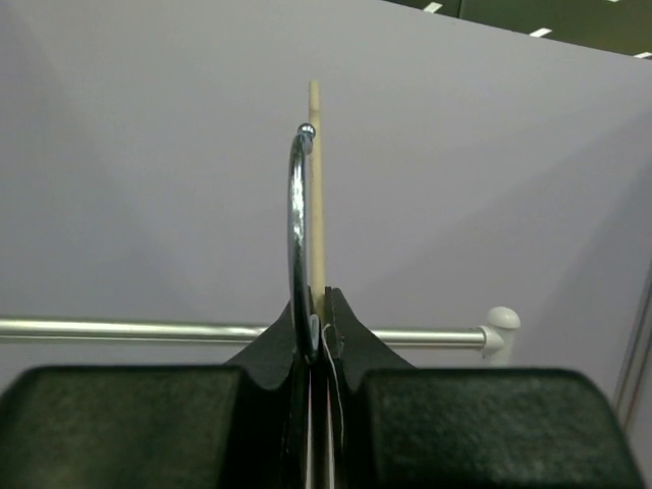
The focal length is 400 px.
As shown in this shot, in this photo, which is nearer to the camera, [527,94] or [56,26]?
[56,26]

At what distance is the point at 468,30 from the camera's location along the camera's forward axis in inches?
25.23

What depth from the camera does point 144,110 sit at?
576 mm

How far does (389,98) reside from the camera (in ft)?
2.091

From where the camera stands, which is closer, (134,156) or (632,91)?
(134,156)

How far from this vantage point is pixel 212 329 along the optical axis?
1.011ft

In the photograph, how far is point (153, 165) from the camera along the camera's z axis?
1.941ft

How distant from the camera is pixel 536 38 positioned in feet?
2.174

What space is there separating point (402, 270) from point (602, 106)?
469 mm

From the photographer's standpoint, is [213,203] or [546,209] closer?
[213,203]

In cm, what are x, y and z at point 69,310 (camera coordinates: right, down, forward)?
(-39.8, 9.6, 60.8)

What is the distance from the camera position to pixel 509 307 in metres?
0.745

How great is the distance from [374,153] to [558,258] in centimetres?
41.3

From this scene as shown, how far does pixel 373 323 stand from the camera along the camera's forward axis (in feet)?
2.302

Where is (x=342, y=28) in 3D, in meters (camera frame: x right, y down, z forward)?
(0.023, -0.338, 0.605)

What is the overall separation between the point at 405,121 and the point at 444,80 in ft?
0.306

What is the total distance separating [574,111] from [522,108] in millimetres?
104
